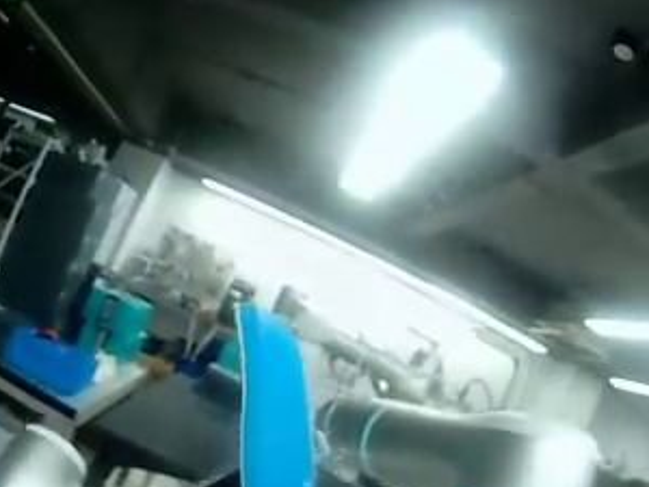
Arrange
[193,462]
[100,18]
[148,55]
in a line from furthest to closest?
1. [148,55]
2. [100,18]
3. [193,462]

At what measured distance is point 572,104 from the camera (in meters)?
2.586

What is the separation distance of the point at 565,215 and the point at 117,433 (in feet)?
12.965

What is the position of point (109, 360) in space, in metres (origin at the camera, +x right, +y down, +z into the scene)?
(-0.996, 0.525, 1.903)

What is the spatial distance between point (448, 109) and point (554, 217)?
6.902 feet

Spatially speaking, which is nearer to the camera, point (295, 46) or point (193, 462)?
point (193, 462)

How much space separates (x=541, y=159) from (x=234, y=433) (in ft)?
9.633

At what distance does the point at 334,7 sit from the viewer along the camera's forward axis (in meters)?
2.804

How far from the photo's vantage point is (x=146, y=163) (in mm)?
5740

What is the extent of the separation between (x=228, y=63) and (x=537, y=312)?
4828 millimetres

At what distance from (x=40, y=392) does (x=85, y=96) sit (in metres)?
4.915

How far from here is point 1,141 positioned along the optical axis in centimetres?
391.5

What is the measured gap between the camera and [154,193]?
569.2 cm

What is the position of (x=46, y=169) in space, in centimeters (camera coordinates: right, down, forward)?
(-120.0, -36.2, 172.7)

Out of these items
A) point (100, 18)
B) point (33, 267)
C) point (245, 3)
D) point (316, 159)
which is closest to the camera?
point (33, 267)

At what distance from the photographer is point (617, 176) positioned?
2946mm

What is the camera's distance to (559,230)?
4.098 metres

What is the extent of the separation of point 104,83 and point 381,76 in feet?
11.855

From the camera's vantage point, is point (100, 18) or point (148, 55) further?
point (148, 55)

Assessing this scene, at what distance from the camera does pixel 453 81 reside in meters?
2.273

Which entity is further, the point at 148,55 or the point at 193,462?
the point at 148,55

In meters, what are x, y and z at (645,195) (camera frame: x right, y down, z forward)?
(2.499, -0.459, 2.910)

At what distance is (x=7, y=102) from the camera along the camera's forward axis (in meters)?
4.139
